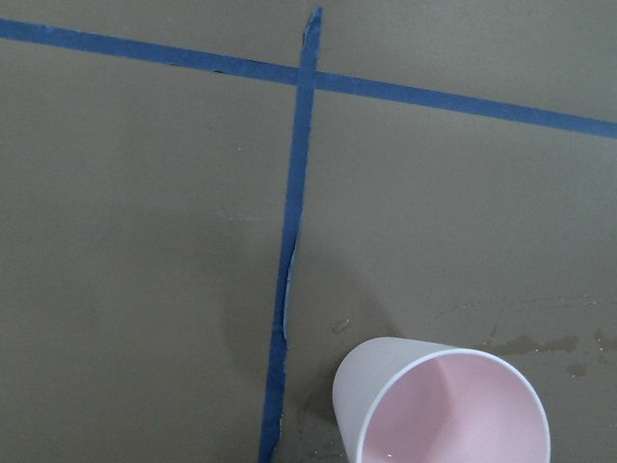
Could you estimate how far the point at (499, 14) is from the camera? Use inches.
Approx. 10.5 in
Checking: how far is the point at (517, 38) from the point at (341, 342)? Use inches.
Approx. 8.2 in
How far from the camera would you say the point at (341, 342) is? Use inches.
Approx. 9.4 in
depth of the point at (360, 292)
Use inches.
Approx. 9.6 in
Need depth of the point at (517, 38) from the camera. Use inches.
Approx. 10.5 in
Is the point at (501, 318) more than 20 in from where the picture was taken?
No
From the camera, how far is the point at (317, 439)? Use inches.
Approx. 9.2 in
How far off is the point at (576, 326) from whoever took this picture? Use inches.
Approx. 10.4 in
